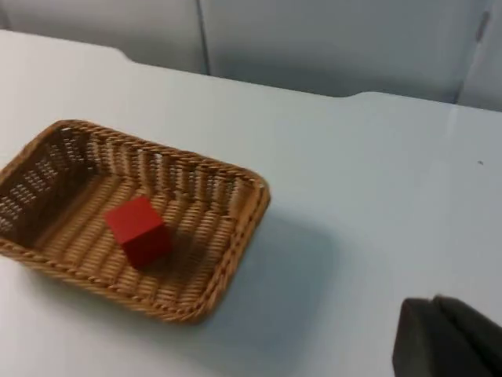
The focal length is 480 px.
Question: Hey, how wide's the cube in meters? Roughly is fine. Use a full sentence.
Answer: The real-world width of the cube is close to 0.05 m.

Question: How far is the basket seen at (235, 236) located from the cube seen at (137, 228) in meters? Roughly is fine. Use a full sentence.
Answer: The Euclidean distance from the basket to the cube measures 0.11 m.

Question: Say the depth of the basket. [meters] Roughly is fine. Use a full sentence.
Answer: In this image, the depth of the basket is roughly 0.49 m.

